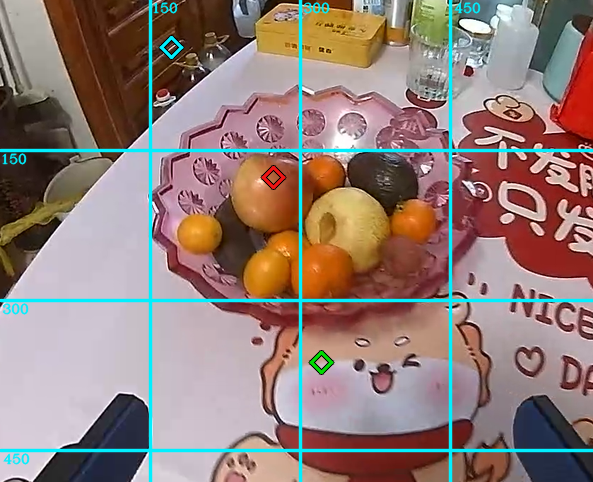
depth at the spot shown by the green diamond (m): 0.33
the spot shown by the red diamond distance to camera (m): 0.33
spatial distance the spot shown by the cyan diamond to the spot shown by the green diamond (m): 1.50
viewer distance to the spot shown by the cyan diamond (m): 1.48
